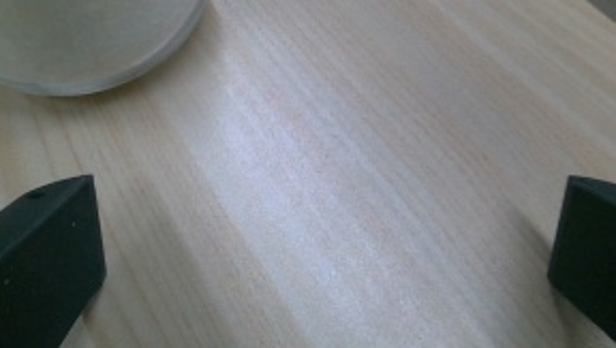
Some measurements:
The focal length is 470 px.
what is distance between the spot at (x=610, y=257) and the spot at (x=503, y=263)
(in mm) 49 mm.
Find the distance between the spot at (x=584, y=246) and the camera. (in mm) 91 mm.
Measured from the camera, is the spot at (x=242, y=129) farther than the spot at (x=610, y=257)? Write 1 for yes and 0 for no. 1
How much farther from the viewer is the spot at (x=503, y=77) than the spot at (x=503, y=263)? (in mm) 31 mm.
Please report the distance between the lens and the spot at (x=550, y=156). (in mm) 151 mm.
